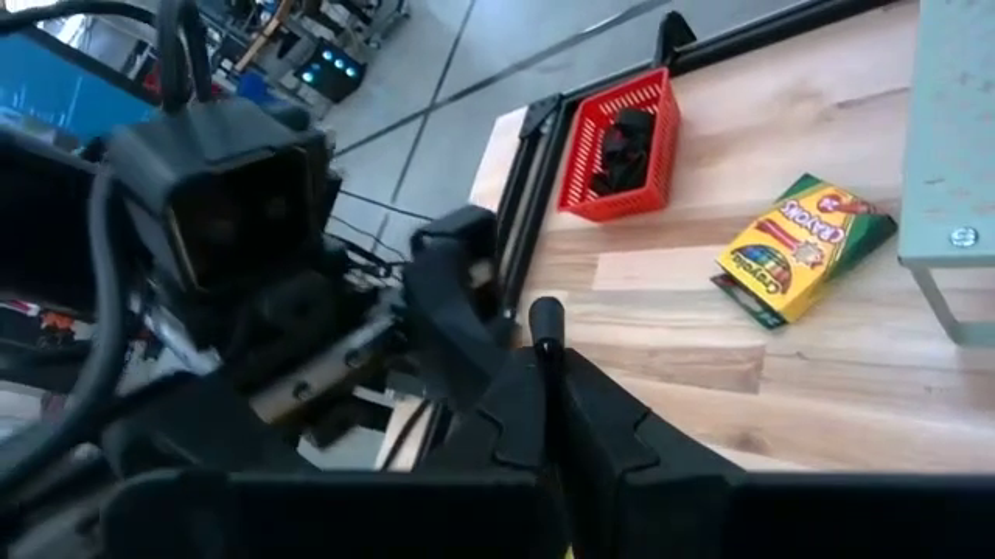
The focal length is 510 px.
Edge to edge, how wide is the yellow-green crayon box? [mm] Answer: 73 mm.
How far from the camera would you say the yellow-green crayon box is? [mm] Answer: 377 mm.
